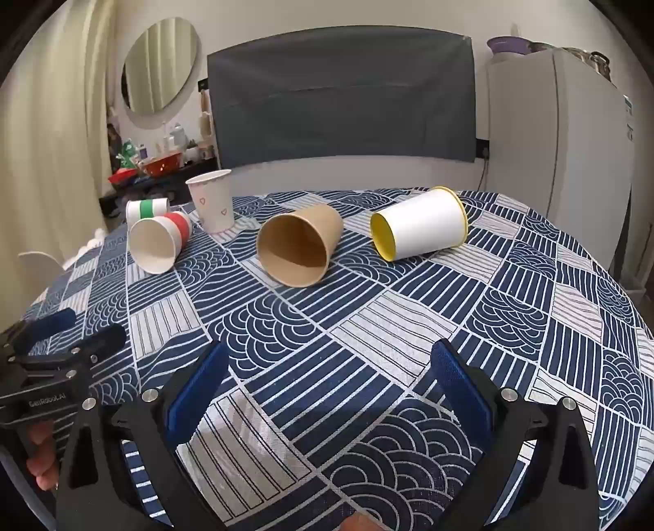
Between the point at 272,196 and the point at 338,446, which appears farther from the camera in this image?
the point at 272,196

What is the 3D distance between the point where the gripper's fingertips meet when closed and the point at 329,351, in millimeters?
41

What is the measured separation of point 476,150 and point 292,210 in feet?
3.01

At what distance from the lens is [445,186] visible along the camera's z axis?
0.95m

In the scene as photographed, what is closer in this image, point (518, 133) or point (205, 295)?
point (205, 295)

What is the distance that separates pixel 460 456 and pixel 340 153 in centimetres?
102.8

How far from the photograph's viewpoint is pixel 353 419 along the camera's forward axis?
0.12 m

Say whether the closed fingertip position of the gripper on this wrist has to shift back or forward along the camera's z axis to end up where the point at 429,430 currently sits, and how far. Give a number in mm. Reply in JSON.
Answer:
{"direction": "back", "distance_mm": 19}

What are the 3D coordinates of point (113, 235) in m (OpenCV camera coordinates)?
(-0.504, -0.087, 0.435)

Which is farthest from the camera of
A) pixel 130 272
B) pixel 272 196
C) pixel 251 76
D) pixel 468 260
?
pixel 251 76

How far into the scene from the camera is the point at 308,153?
37.70 inches

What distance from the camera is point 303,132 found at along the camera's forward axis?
0.91m

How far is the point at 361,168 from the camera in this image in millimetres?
967

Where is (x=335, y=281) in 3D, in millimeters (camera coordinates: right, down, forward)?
(9, 8, 235)

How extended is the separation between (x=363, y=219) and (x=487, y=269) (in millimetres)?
190

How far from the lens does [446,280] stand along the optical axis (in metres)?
0.22

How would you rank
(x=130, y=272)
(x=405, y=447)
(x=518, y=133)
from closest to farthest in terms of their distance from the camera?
(x=405, y=447)
(x=130, y=272)
(x=518, y=133)

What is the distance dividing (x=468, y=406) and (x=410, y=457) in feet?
0.18

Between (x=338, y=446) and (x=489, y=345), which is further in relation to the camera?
(x=489, y=345)

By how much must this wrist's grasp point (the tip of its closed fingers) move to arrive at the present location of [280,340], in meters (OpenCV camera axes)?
(-0.035, 0.013, 0.049)

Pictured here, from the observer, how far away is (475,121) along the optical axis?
2.528 ft

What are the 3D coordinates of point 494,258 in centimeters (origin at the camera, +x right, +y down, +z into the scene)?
(20.0, -1.6, 25.0)

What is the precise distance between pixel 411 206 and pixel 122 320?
12.81 inches

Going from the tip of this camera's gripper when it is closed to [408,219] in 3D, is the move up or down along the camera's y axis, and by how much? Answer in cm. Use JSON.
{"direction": "up", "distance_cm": 8.7}

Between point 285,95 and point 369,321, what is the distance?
1008 mm

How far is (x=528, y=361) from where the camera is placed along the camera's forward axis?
0.430 feet

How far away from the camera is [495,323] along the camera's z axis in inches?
6.58
